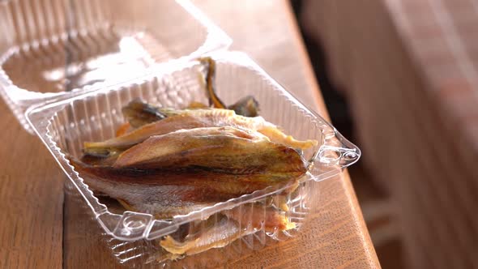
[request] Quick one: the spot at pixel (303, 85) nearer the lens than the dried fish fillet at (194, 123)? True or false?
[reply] False.
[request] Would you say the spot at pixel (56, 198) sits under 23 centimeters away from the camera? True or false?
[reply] False.
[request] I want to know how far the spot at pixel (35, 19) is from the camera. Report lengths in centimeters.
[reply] 60.1 centimeters.
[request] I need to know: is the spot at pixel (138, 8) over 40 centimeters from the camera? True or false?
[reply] True.
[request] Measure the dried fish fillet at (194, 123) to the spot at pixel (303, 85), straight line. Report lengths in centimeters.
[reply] 11.7 centimeters.
